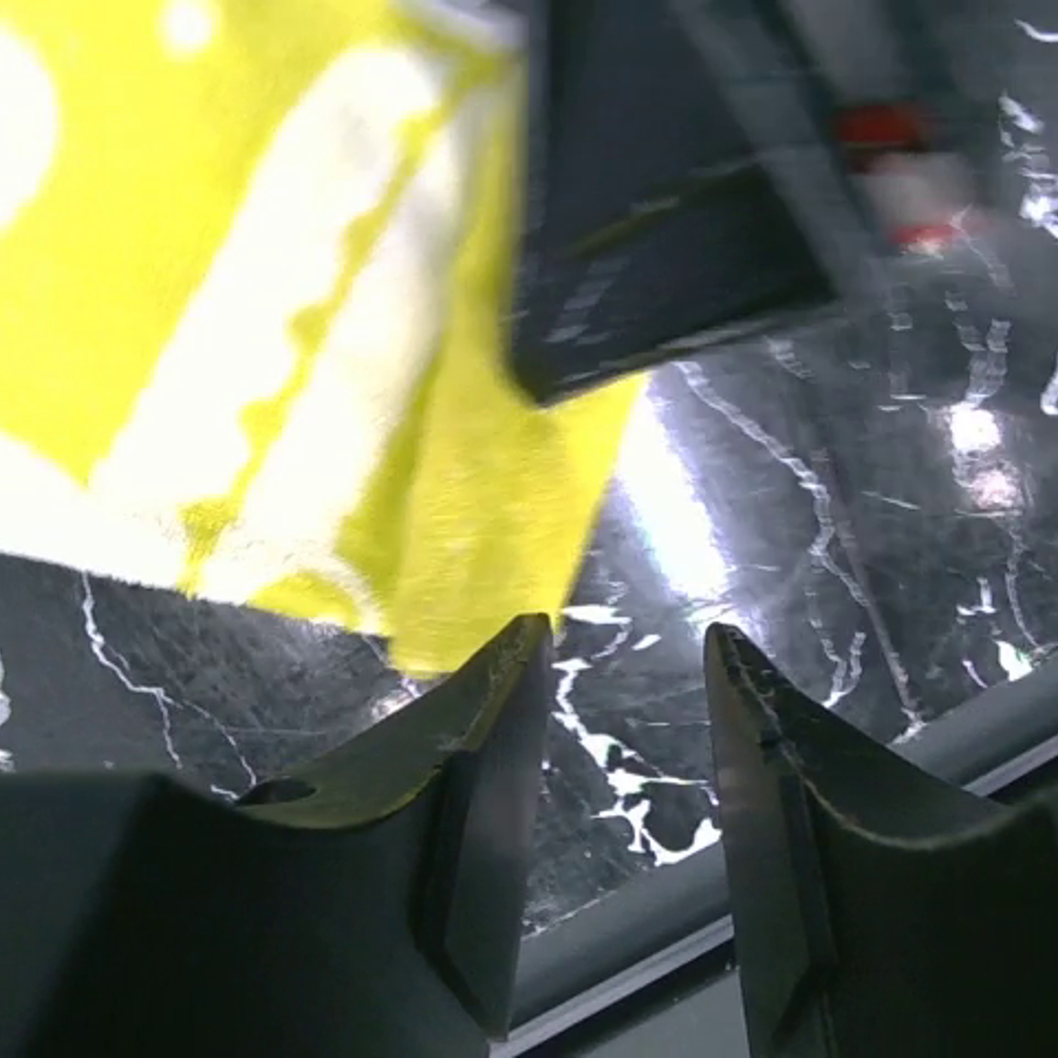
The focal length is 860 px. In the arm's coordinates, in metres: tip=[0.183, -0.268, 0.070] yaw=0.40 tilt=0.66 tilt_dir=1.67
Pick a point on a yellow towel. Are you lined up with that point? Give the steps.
Yellow towel: pixel (221, 219)
Spot straight below the gripper: (574, 563)
Offset right in the picture ≈ -0.070 m
Offset up in the picture ≈ 0.073 m
Picture right, in the arm's axes = (cos(yaw), sin(yaw)) = (cos(0.40), sin(0.40)) = (0.921, 0.389)
Picture up, in the arm's axes = (-sin(yaw), cos(yaw)) = (-0.389, 0.921)
Move = offset right · picture right + offset up · picture up = -0.070 · (0.921, 0.389) + 0.073 · (-0.389, 0.921) = (-0.093, 0.040) m
New position = tip + move = (0.183, -0.268) + (-0.093, 0.040) = (0.090, -0.228) m
Distance to move = √((-0.093)² + 0.040²) = 0.101 m
Lined up (within 0.02 m)? 0.101 ≥ 0.02, so no
